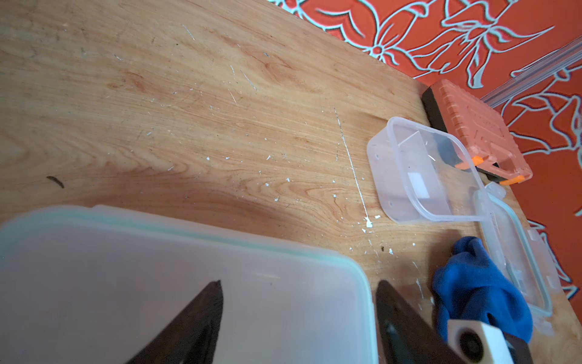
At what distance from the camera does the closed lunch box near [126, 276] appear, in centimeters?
14.1
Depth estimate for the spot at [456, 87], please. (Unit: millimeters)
469
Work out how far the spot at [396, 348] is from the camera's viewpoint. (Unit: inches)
3.0
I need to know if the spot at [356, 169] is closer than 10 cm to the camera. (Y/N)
N.
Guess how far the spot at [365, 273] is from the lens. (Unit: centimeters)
23.2
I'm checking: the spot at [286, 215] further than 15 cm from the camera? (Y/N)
Y.
